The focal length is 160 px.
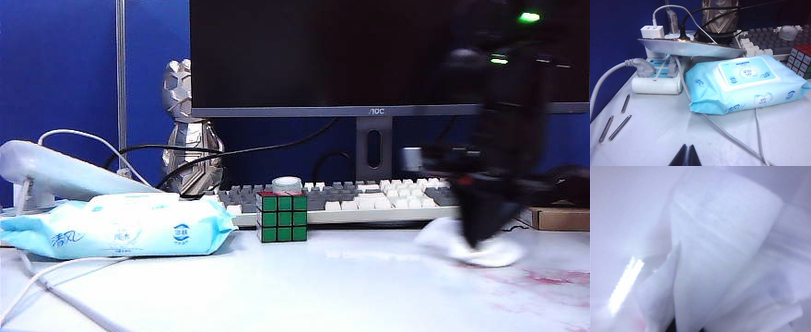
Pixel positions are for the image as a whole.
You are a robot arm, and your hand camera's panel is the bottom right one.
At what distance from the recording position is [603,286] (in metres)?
0.11

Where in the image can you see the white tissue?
(721,252)

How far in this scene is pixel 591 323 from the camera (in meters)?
0.12
